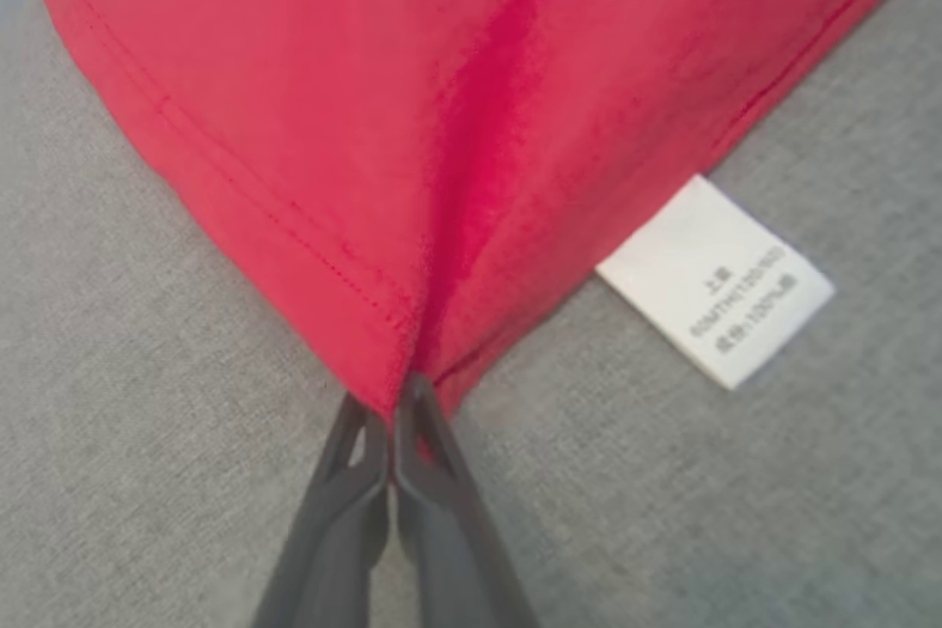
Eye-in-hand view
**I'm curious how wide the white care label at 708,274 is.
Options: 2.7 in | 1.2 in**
1.2 in

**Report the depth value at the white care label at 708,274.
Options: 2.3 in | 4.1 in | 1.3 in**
4.1 in

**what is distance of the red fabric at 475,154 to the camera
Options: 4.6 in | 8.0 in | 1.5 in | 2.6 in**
4.6 in

